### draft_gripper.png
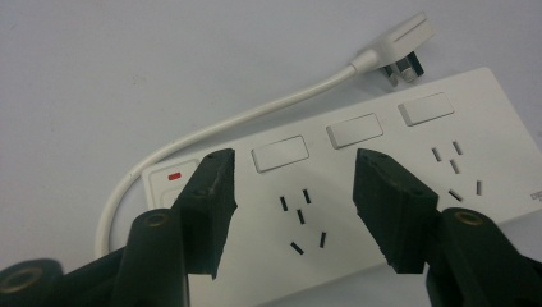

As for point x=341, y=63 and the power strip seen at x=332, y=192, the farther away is point x=341, y=63.
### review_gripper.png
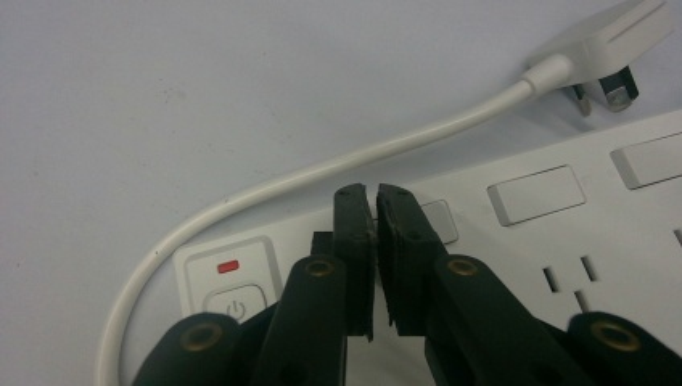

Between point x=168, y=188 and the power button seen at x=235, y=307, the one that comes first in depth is the power button seen at x=235, y=307.
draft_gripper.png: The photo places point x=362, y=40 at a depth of 0.201 metres.
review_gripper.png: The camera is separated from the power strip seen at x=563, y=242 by 0.110 metres.
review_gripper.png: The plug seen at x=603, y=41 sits 0.115 metres from the camera.
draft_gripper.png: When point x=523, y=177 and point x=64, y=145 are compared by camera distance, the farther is point x=64, y=145.
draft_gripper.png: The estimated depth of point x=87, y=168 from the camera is 0.180 metres.
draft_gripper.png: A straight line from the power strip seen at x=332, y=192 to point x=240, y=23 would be 0.144 metres long.
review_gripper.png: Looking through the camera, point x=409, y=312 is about 0.073 metres away.
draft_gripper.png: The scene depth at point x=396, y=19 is 0.205 metres.
